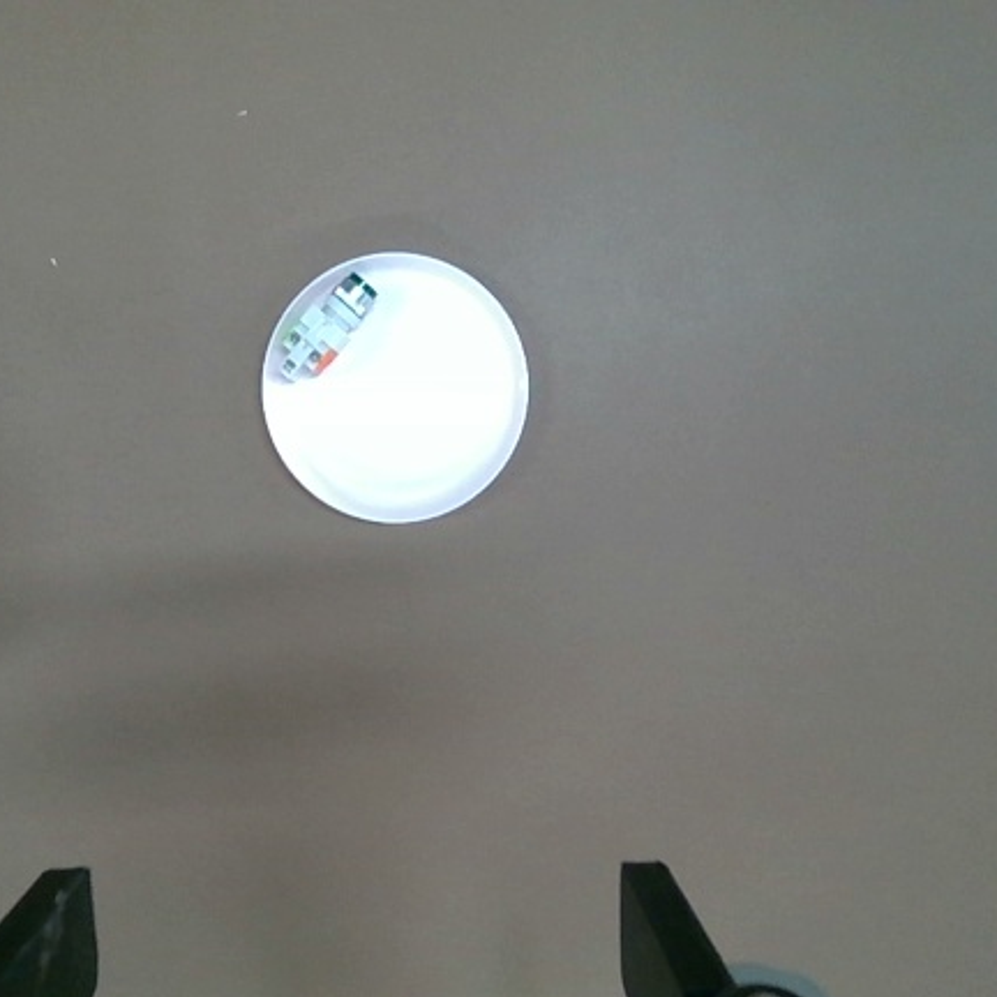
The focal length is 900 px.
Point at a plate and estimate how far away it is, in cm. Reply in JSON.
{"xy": [407, 425], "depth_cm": 63.7}
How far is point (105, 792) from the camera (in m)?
0.687
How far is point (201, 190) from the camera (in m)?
0.616
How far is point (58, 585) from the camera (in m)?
0.662
